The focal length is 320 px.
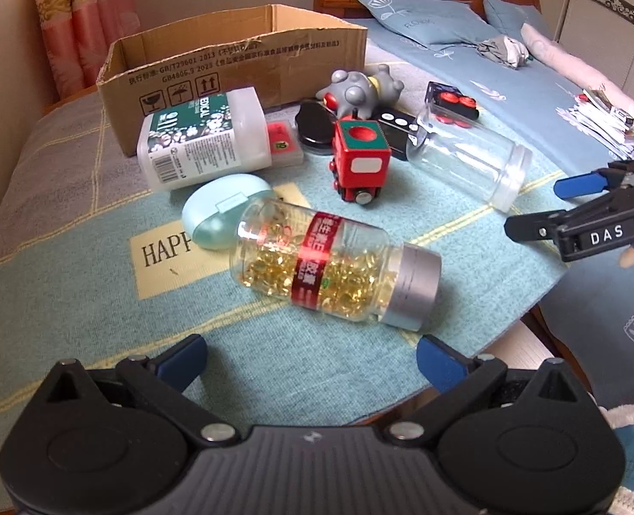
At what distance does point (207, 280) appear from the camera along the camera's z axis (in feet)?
0.56

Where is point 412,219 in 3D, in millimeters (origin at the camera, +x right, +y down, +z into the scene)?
(64, -26, 207)

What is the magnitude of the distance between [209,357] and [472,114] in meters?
0.32

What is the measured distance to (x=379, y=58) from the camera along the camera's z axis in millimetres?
414

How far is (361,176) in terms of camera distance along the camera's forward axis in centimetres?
18.7

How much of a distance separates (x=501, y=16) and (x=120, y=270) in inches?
75.27

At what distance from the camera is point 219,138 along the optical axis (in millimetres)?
175

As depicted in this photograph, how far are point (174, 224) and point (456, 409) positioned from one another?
0.19m

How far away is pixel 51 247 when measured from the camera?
179 mm

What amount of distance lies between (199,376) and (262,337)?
3.7cm

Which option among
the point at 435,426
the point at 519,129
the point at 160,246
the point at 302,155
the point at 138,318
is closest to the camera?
the point at 435,426

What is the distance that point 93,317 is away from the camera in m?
0.15

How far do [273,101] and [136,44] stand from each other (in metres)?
0.27

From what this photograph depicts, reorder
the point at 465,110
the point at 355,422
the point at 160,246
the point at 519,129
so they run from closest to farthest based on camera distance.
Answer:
the point at 355,422 < the point at 160,246 < the point at 465,110 < the point at 519,129

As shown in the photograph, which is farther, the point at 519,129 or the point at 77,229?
the point at 519,129

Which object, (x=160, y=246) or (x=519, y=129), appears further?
(x=519, y=129)

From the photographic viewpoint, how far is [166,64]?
0.20 metres

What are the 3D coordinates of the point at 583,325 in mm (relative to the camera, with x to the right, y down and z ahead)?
(587, 146, 513)

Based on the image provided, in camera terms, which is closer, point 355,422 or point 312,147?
point 355,422

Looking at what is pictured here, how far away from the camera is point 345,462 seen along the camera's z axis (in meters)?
0.05

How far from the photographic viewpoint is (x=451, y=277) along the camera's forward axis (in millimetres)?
179

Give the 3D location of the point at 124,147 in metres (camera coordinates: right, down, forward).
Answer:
(-0.163, -0.094, 0.225)

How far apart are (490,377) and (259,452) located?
0.07 m
